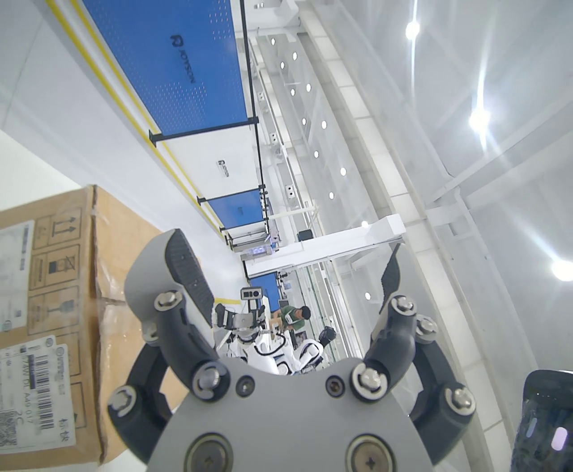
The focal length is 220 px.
- please estimate depth for the spot at pixel (145, 227)
(Unit: meters)
- 0.3 m
- Kindly provide the distance between the box at pixel (57, 313) and the spot at pixel (446, 191). (Unit: meters)
- 7.8 m
- From the camera, how far is the spot at pixel (455, 314), in meters?
- 6.1 m
- How much distance separates the camera from the spot at pixel (446, 191), in meters?
- 6.2 m
